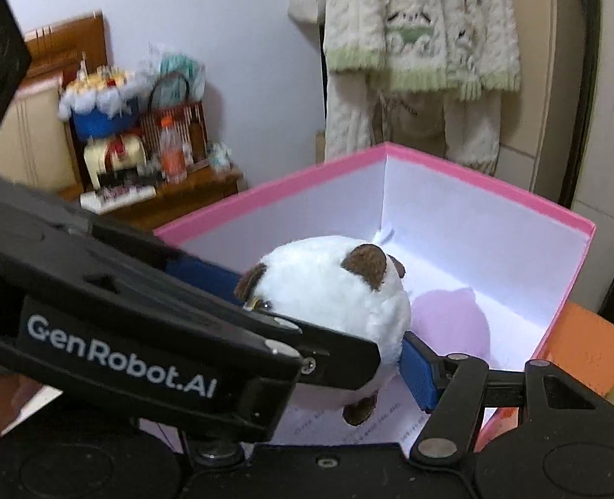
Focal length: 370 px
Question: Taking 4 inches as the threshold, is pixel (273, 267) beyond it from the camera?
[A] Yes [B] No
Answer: [A] Yes

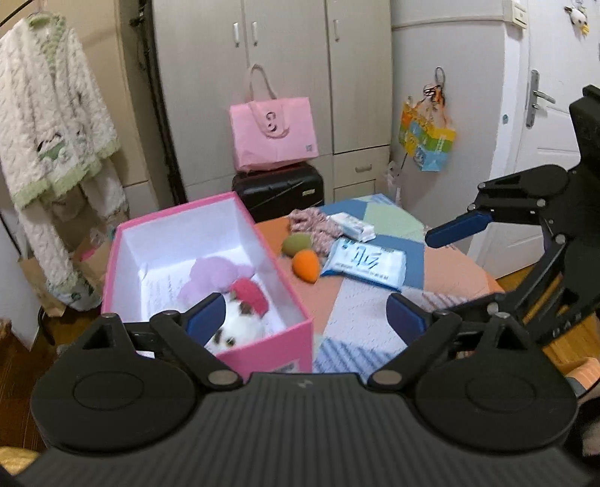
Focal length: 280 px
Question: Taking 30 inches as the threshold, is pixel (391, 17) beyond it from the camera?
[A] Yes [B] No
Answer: [A] Yes

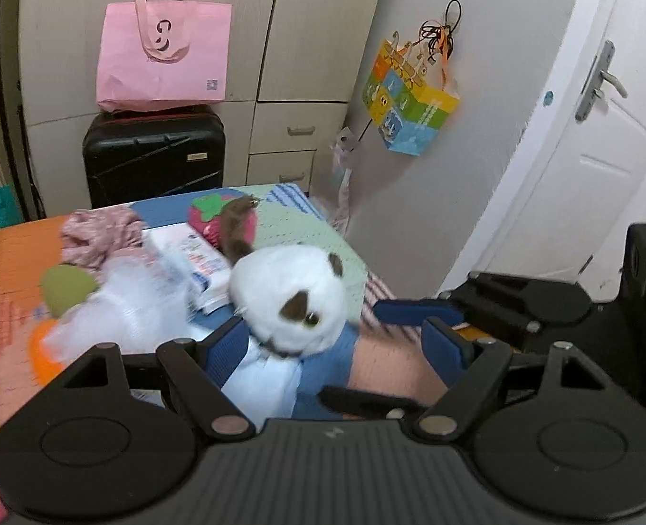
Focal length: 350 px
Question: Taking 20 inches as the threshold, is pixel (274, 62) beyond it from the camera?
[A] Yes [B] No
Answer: [A] Yes

